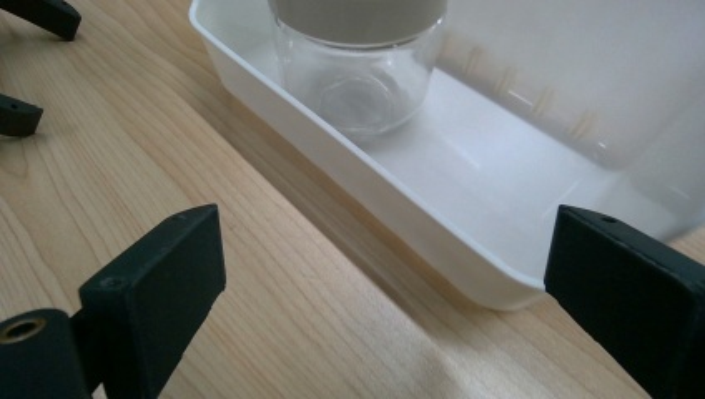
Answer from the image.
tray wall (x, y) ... x=391, y=206
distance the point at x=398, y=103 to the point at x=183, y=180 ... 11.9 cm
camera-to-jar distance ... 15.8 cm
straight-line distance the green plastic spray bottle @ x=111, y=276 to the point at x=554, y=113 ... No green plastic spray bottle visible
